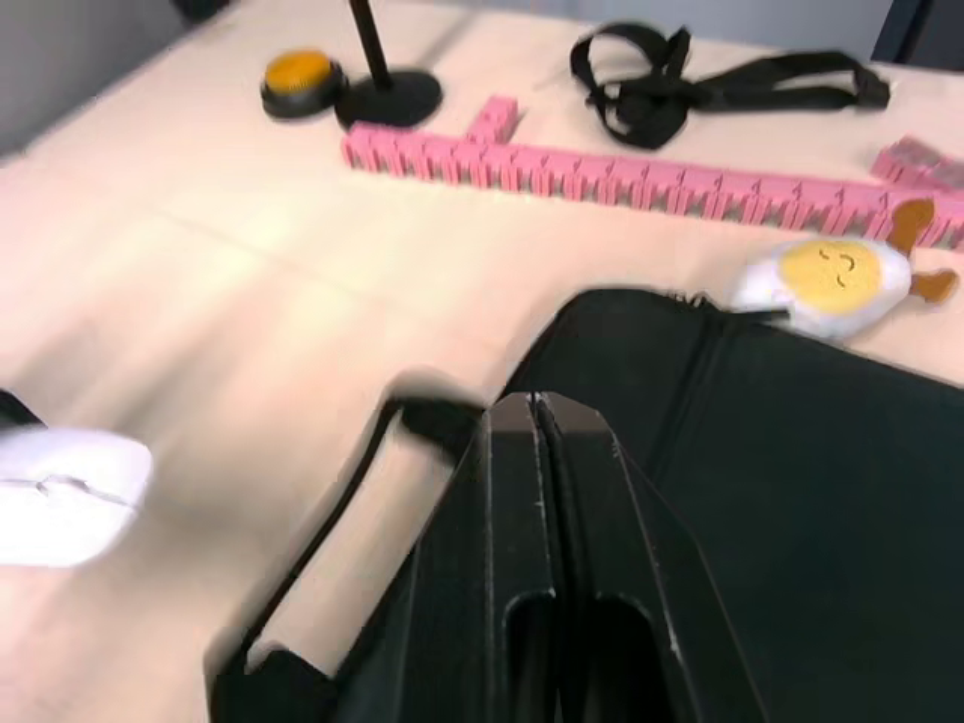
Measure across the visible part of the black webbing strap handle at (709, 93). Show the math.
True size ≈ 20.9 cm
Edges: (579, 78), (839, 109)
Size in the image = √((839 - 579)² + (109 - 78)²) = 262 px
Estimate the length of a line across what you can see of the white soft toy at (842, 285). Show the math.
True size ≈ 5.5 cm
Edges: (826, 238), (858, 330)
Size in the image = √((858 - 826)² + (330 - 238)²) = 97 px
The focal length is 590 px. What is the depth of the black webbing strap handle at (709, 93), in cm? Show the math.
Depth = focal length · true size / size in the image = 590 · 20.9 / 262 = 47.1 cm
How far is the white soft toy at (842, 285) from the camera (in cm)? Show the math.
Depth = focal length · true size / size in the image = 590 · 5.5 / 97 = 33.5 cm
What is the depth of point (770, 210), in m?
0.38
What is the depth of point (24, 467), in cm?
22.1
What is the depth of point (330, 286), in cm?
40.9
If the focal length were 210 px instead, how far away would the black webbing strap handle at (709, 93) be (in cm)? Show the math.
Depth = focal length · true size / size in the image = 210 · 20.9 / 262 = 16.8 cm
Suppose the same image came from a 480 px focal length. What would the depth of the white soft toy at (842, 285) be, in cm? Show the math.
Depth = focal length · true size / size in the image = 480 · 5.5 / 97 = 27.2 cm
